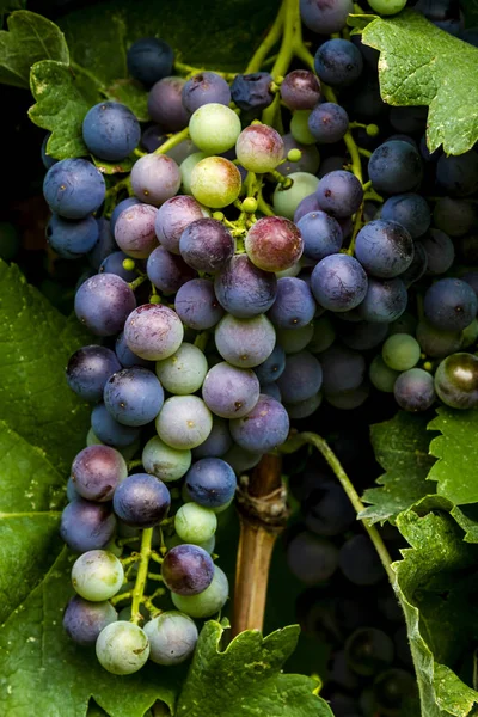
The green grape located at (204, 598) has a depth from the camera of 34.8 cm.
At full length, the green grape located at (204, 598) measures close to 1.3 cm.
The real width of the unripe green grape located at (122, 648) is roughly 1.2 cm.
